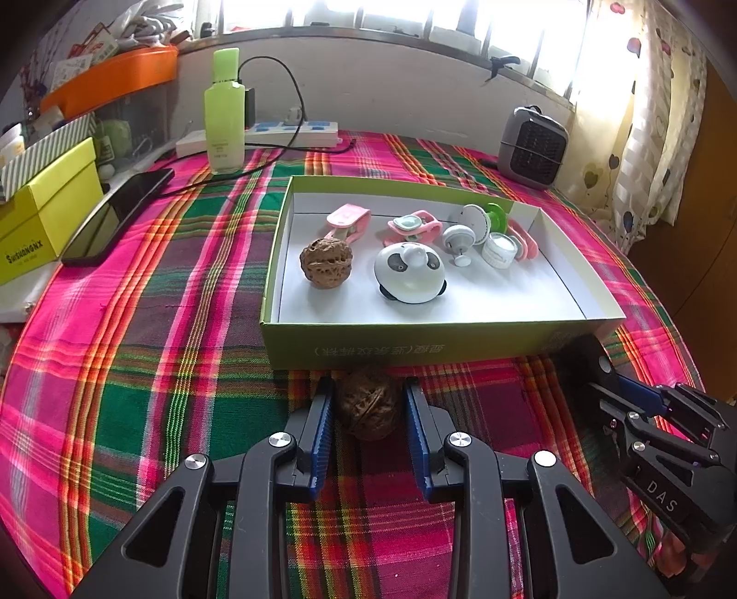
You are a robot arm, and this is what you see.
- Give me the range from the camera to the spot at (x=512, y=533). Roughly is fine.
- 9 cm
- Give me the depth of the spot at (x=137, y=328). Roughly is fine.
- 13 cm
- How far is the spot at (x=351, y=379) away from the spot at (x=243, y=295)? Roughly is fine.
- 9 cm
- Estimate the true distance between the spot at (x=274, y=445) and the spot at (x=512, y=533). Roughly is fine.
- 12 cm
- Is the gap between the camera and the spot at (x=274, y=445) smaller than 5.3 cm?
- Nope
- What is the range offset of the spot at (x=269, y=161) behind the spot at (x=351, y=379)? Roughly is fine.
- 18 cm
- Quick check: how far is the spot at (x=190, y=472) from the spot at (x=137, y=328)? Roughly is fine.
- 13 cm
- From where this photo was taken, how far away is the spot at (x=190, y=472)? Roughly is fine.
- 6 cm
